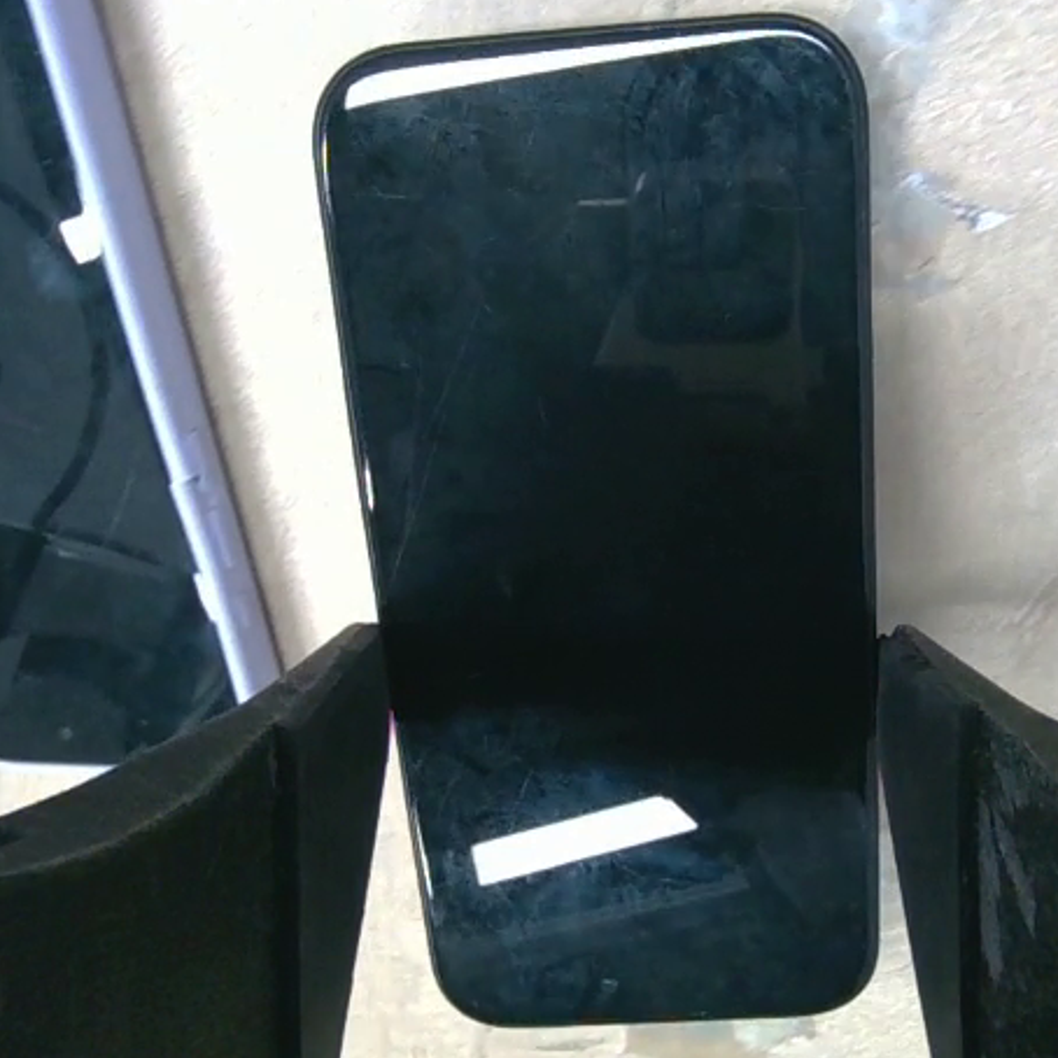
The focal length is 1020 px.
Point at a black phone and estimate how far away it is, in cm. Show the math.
Position in the image: (609, 434)
Opposite edges: (584, 29), (643, 1020)
Apparent size = √((643 - 584)² + (1020 - 29)²) = 993 px
True size ≈ 14.6 cm
Distance from the camera = focal length × true size / apparent size = 1020 × 14.6 / 993 = 15.0 cm
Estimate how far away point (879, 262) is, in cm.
14.1
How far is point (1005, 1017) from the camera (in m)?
0.10
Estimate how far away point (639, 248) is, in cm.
12.9
